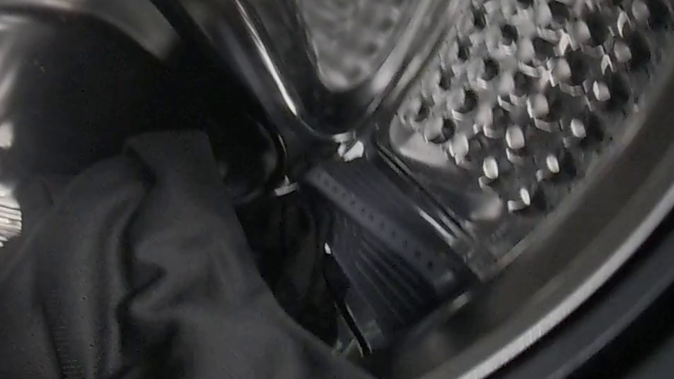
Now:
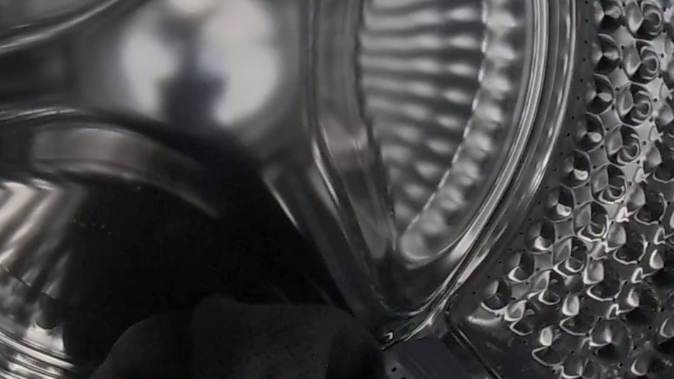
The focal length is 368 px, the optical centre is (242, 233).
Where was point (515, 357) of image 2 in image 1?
[435, 163]
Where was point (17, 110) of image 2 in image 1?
out of view
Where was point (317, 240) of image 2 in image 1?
[235, 58]
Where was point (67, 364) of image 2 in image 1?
[24, 214]
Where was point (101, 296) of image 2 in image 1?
[44, 137]
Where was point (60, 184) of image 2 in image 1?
out of view
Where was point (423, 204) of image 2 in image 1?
[340, 29]
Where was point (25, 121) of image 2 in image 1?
out of view
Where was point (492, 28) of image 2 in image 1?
out of view
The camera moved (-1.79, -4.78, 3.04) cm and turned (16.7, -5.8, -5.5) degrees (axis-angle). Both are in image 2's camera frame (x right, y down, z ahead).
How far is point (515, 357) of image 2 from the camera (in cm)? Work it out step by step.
Same point in image 1: (435, 163)
Lens distortion: too large to triangulate
Depth ≈ 22.1 cm
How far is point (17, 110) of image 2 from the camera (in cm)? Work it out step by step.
Same point in image 1: out of view, so can't triangulate
Depth ≈ 15.0 cm
